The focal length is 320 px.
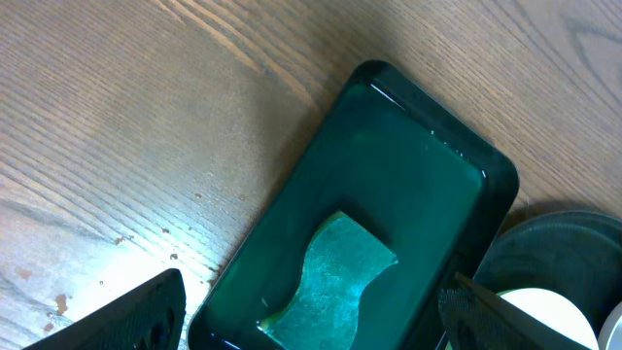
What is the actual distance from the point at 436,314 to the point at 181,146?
27.1 cm

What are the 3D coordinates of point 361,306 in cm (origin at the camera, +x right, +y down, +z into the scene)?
(4.4, 12.0, 28.8)

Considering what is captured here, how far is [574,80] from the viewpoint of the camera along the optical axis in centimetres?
35.4

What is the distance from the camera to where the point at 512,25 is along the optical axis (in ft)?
1.11

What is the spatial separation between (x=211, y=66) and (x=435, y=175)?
230 millimetres

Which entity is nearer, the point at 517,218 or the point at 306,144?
the point at 306,144

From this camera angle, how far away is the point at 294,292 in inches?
10.66

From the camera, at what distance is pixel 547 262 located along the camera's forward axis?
1.099 ft

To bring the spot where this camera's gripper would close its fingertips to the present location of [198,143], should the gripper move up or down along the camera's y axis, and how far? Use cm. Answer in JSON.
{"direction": "up", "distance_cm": 6.0}

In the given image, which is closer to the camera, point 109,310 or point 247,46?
point 109,310

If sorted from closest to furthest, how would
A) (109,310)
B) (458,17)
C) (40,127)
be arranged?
(109,310) < (40,127) < (458,17)

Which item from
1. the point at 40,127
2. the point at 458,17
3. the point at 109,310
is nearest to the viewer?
the point at 109,310

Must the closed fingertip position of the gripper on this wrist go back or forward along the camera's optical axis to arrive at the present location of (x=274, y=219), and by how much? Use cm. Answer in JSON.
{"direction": "forward", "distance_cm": 17.7}

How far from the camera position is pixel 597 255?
1.149 ft

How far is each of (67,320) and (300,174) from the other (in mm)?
212

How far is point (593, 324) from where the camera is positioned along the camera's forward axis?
34.7 cm

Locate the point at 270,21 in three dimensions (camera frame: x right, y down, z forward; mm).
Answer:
(-38, -136, 278)

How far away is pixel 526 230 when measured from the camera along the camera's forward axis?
0.32 metres

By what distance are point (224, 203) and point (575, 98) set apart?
0.40 meters

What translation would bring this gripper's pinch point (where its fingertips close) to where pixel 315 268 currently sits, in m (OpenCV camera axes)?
(0.003, 0.042, 0.160)

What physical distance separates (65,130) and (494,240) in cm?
37.1

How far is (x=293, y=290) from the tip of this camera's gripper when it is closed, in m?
0.19

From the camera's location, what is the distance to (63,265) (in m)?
0.24

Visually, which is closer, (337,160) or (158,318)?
(158,318)

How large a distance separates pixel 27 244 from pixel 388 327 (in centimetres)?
30.3

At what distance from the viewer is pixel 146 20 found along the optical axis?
255 millimetres

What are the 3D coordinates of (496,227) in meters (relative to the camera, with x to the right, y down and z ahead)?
(0.171, 0.048, 0.292)
